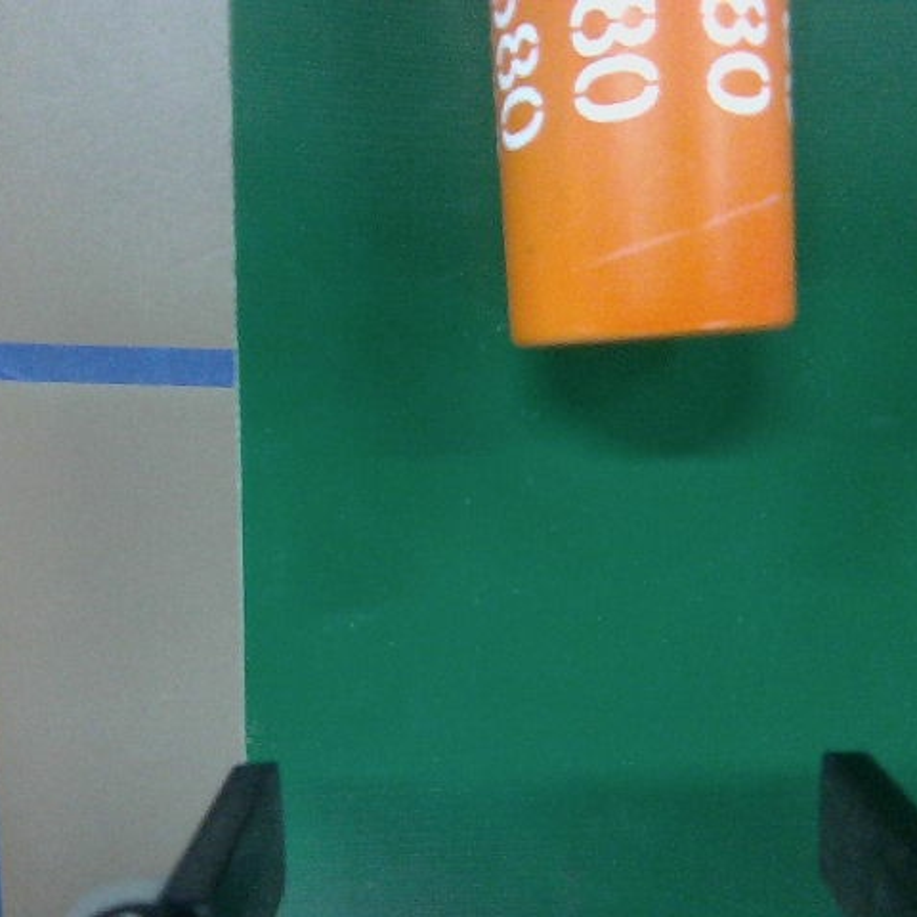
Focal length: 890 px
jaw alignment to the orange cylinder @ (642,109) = right: 0 inches; up: 4 inches
